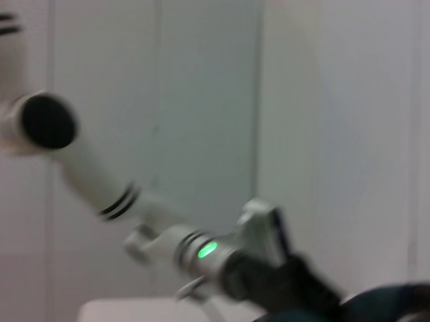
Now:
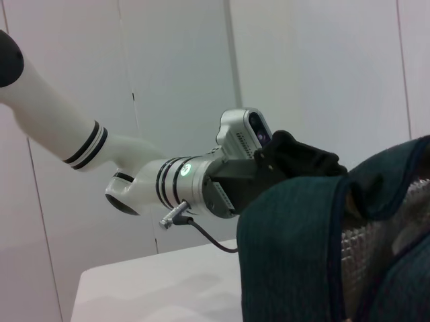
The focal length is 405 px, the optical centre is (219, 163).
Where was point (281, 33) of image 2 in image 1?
[306, 108]
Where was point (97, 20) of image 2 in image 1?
[138, 59]
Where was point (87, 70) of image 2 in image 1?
[119, 102]
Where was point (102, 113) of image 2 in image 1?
[124, 145]
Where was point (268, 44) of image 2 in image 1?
[292, 114]
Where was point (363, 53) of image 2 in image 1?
[378, 149]
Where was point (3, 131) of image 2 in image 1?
hidden
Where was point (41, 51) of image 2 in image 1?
[81, 78]
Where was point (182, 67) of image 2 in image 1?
[207, 116]
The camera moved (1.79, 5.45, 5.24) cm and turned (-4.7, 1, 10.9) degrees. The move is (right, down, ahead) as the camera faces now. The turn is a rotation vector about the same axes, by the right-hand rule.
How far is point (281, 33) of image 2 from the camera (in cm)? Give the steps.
Same point in image 1: (306, 108)
Lens distortion: small
With the camera's turn undone = (306, 108) rotated by (4.7, -1, -10.9) degrees = (285, 59)
Parallax in y = 59 - 33 = 26 px
Pixels from centre = 59 - 163 = -104 px
Depth = (focal length × move down - pixels from centre × move ahead) / parallax = (405 × 5.45 - (-104) × 5.24) / 26 = (2207.25 - (-544.96)) / 26 = 2752.21 / 26 = 105.9 cm
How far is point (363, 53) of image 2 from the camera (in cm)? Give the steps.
Same point in image 1: (378, 149)
Lens distortion: small
With the camera's turn undone = (378, 149) rotated by (4.7, -1, -10.9) degrees = (363, 87)
Parallax in y = 87 - 53 = 34 px
Pixels from centre = 87 - 163 = -76 px
Depth = (focal length × move down - pixels from centre × move ahead) / parallax = (405 × 5.45 - (-76) × 5.24) / 34 = (2207.25 - (-398.24)) / 34 = 2605.49 / 34 = 76.6 cm
